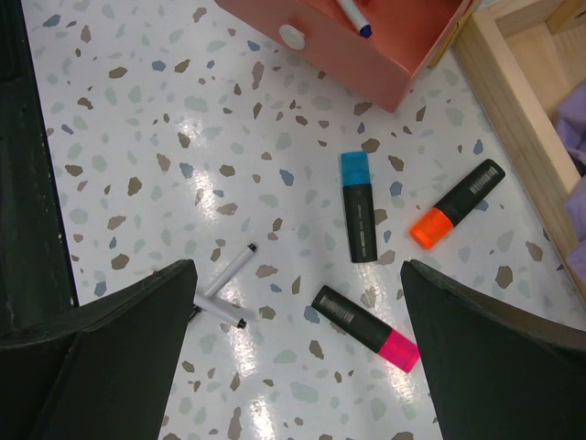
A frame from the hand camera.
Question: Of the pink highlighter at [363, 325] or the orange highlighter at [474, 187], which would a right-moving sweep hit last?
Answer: the orange highlighter

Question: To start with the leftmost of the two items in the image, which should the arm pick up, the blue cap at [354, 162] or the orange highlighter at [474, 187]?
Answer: the blue cap

